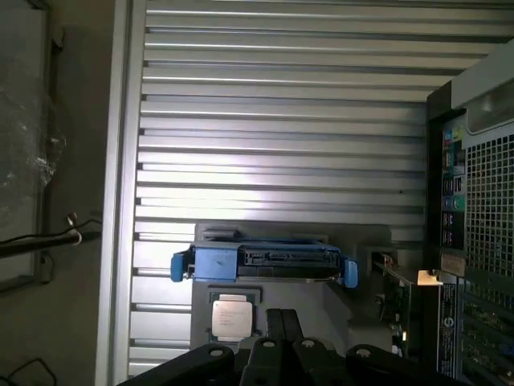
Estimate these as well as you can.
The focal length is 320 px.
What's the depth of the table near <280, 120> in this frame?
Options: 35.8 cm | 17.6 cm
35.8 cm
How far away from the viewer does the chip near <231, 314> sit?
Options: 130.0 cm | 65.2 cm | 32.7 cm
32.7 cm
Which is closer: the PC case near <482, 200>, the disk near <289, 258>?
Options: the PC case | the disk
the disk
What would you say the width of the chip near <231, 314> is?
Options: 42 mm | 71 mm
42 mm
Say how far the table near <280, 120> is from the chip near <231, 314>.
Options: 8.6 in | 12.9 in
8.6 in
